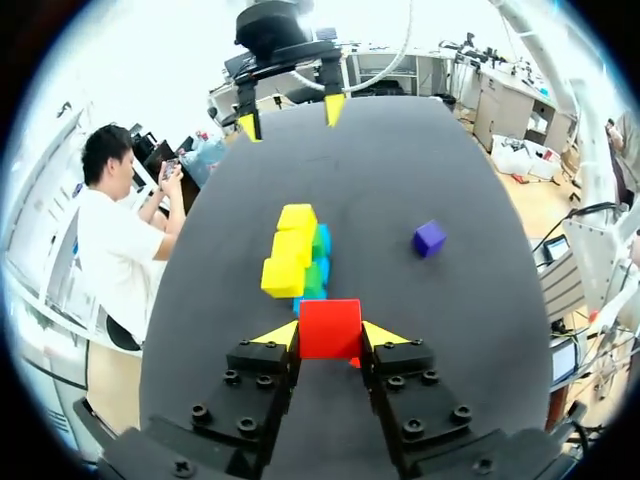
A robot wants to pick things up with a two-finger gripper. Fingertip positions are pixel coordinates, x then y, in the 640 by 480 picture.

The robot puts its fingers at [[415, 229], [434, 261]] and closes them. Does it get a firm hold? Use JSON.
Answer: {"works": true}

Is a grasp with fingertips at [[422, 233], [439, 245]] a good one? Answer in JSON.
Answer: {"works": false, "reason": "finger_hits_object"}

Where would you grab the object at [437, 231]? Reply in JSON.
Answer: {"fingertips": [[412, 224], [446, 261]]}

